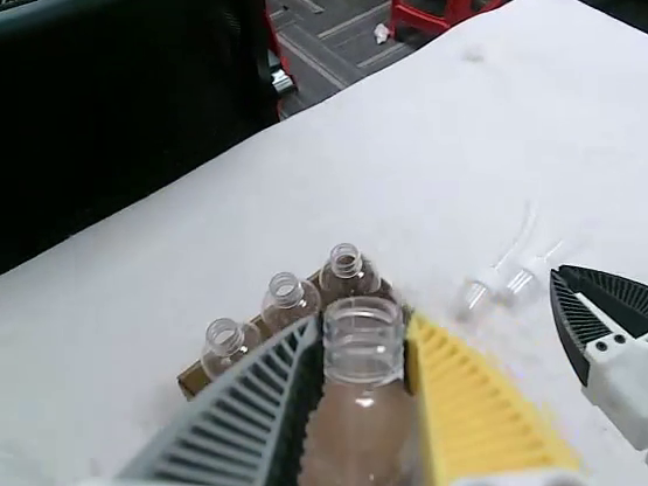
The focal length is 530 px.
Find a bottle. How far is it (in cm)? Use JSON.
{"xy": [292, 299], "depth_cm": 34.1}
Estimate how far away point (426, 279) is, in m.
0.464
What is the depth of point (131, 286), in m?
0.475
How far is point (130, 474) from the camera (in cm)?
7.7
